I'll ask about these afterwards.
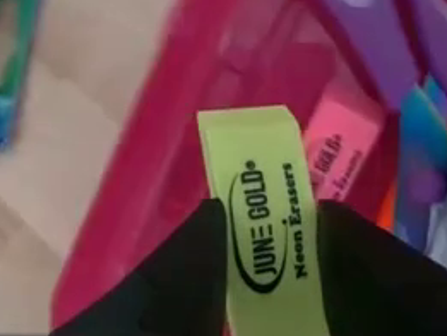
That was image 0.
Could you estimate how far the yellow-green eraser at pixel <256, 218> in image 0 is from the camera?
10 centimetres.
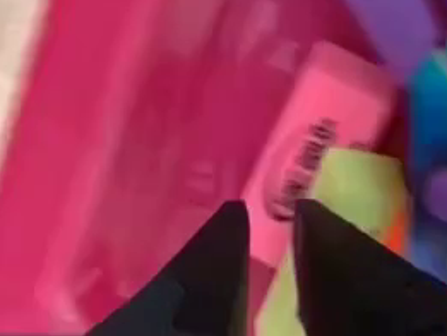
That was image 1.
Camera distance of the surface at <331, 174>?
11 centimetres.
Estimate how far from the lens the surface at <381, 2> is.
10 centimetres.
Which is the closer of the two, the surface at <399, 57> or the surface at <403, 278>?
The surface at <403, 278>.
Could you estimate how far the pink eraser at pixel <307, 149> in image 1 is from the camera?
12 centimetres.
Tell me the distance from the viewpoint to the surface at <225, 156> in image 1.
13 centimetres.
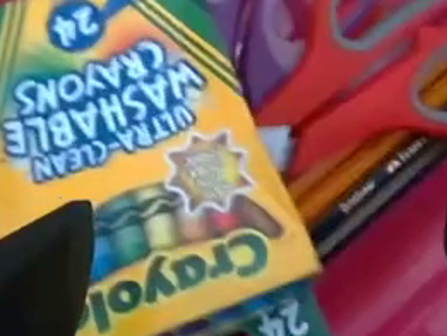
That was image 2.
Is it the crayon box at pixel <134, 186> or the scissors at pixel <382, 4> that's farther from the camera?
The scissors.
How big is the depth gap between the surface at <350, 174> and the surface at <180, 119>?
3 centimetres.
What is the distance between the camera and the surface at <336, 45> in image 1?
12 centimetres.
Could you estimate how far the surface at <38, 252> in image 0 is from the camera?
19 centimetres.
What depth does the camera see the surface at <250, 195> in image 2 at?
13 centimetres.
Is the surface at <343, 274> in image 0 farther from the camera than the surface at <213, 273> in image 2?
No.
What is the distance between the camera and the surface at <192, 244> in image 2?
13 centimetres.
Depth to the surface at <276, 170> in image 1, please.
12 centimetres.
